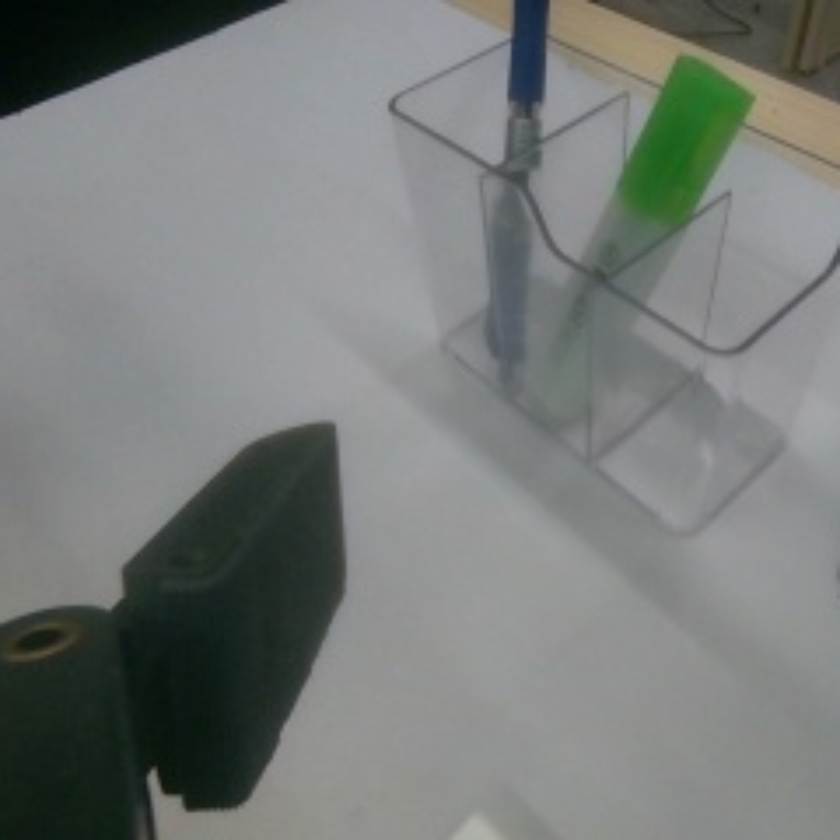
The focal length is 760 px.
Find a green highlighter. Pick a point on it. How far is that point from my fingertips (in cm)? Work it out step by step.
Where the fingertips would meet: at (583, 464), depth ≈ 11.2 cm
Green highlighter: at (701, 106), depth ≈ 19.8 cm
Forward = object depth - fingertip depth = 19.8 - 11.2 = 8.6 cm
Right of the fingertips ≈ 3.8 cm
Down from the fingertips ≈ -8.8 cm
Straight-line distance = sqrt(forward^2 + right^2 + down^2) = sqrt(8.6^2 + 3.8^2 + (-8.8)^2) = 12.9 cm
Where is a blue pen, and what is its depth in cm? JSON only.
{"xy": [505, 232], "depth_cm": 21.1}
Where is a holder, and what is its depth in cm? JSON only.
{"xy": [645, 355], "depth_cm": 19.6}
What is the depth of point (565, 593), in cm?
23.4
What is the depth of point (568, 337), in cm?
22.0
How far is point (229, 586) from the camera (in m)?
0.065
